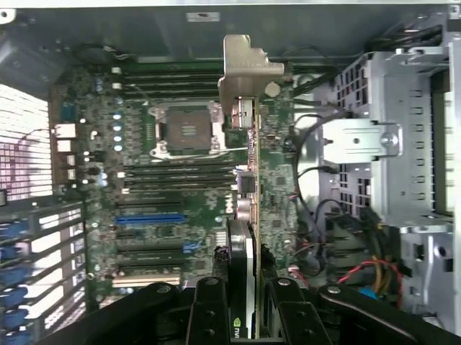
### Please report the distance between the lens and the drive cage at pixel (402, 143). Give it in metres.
The camera is 0.310 m from the drive cage at pixel (402, 143).

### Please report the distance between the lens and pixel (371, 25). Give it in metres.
The camera is 0.292 m from pixel (371, 25).

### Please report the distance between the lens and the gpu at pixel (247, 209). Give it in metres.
The camera is 0.150 m from the gpu at pixel (247, 209).

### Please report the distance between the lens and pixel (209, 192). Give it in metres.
The camera is 0.382 m from pixel (209, 192).

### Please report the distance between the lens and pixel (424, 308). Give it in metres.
The camera is 0.302 m from pixel (424, 308).

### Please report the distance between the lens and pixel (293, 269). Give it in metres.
The camera is 0.385 m from pixel (293, 269).

